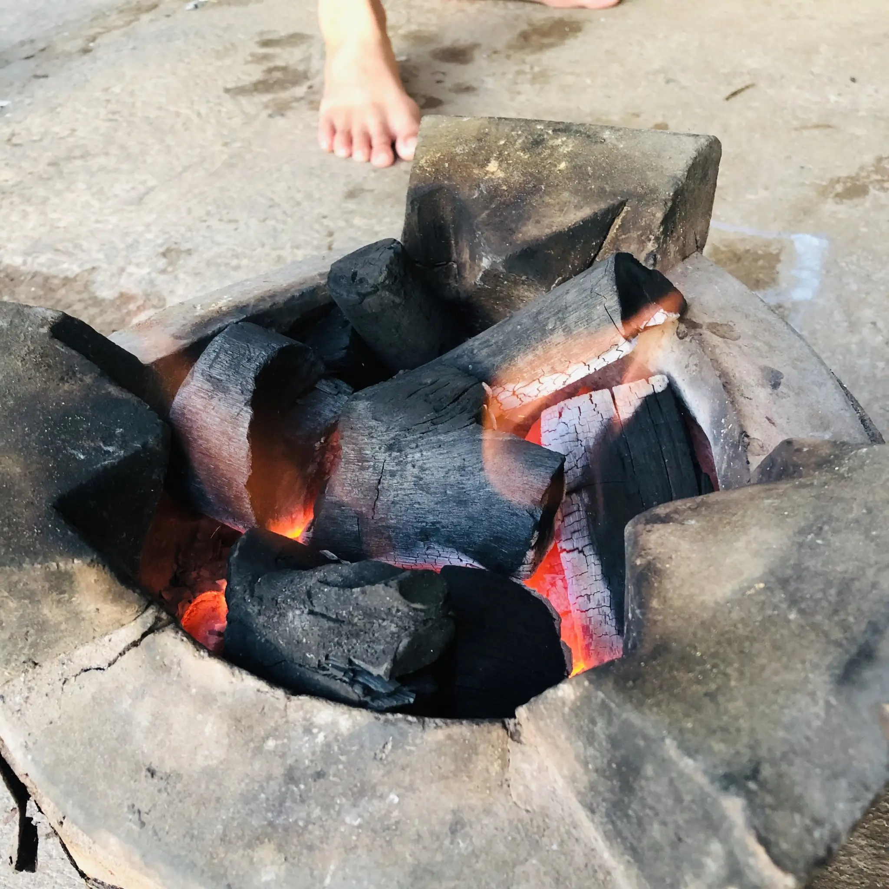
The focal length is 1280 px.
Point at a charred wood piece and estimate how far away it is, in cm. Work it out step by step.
Location: (613, 492)
Opposite edges: (586, 663), (634, 383)
Size in pixels = √((634 - 586)² + (663 - 383)²) = 284 px
Actual size ≈ 11.5 cm
Depth = focal length · actual size / size in pixels = 1280 · 11.5 / 284 = 51.8 cm
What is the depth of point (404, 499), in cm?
49.3
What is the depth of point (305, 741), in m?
0.403
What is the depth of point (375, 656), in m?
0.423
